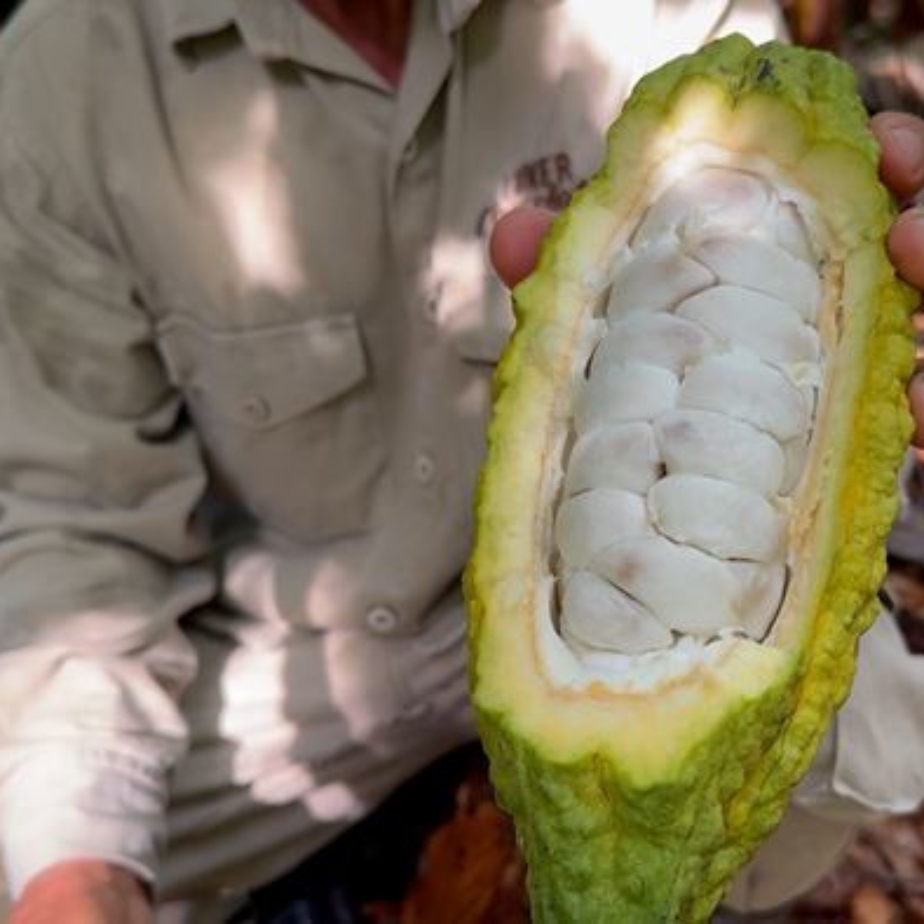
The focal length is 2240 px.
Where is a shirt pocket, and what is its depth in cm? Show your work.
Pixel: (284, 418)
Edge pixels: (195, 320), (364, 526)
Size in the image = √((364 - 195)² + (526 - 320)²) = 266 px
Physical size ≈ 16.0 cm
Depth = focal length × physical size / size in the image = 2240 × 16.0 / 266 = 134.7 cm
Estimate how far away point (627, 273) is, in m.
1.028
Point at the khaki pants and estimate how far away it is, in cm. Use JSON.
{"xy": [334, 775], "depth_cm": 141.1}
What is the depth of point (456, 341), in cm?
129.2
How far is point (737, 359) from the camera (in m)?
0.989
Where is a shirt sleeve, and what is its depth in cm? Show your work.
Pixel: (73, 524)
Edge pixels: (17, 59), (94, 854)
Size in the image = √((94 - 17)² + (854 - 59)²) = 799 px
Physical size ≈ 46.2 cm
Depth = focal length × physical size / size in the image = 2240 × 46.2 / 799 = 129.5 cm
